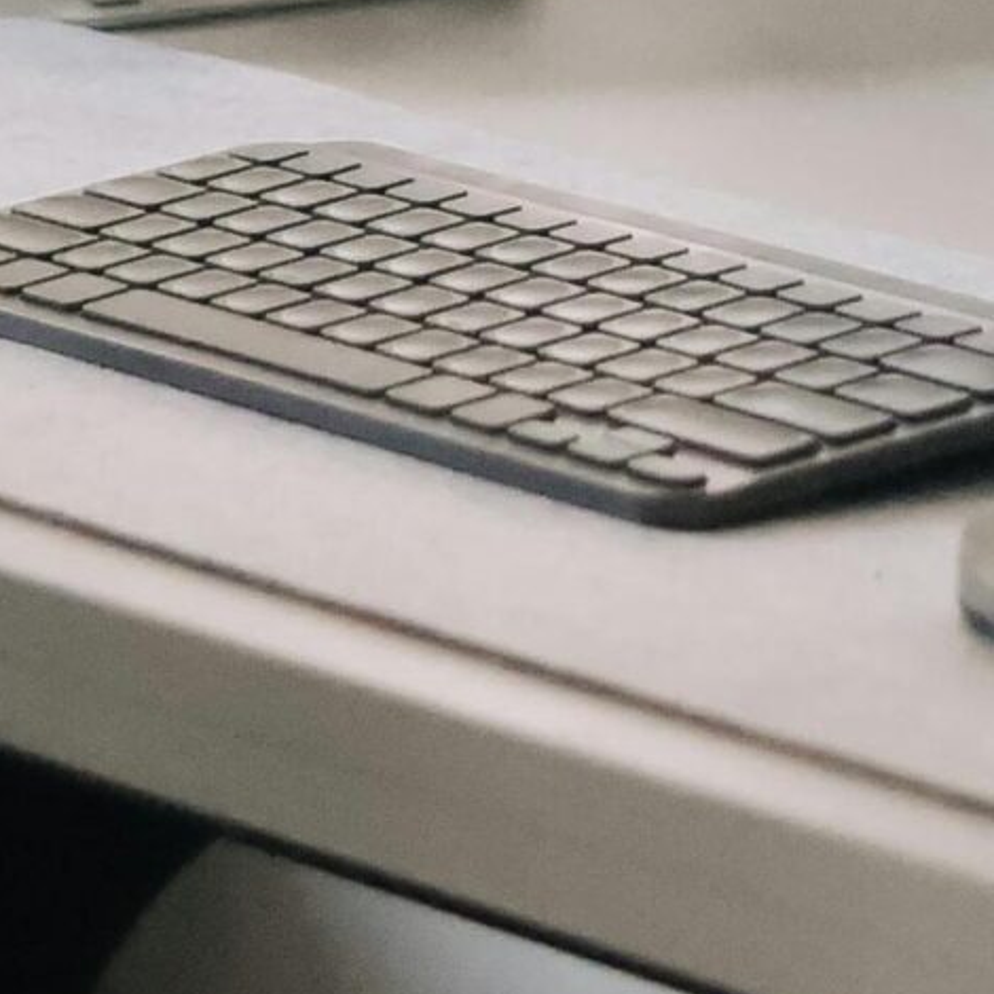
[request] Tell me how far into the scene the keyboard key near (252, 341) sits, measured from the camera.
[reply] 105.0 cm or so.
